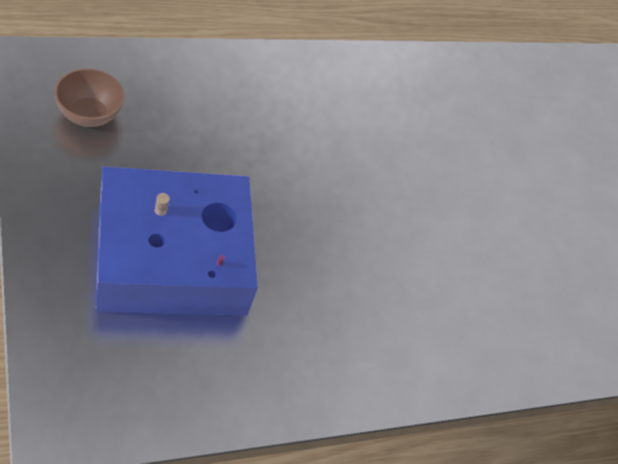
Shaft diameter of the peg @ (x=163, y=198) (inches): 0.6
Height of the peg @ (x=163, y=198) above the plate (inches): 1.0
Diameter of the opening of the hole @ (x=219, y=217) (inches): 1.7
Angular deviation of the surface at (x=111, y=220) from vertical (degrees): 90
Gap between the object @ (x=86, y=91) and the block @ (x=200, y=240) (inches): 3.9
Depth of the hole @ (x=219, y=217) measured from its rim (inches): 1.5
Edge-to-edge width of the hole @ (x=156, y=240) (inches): 0.8
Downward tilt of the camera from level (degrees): 53
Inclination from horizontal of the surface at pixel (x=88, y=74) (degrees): 76
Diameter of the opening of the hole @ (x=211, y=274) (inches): 0.4
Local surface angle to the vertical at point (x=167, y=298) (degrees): 0
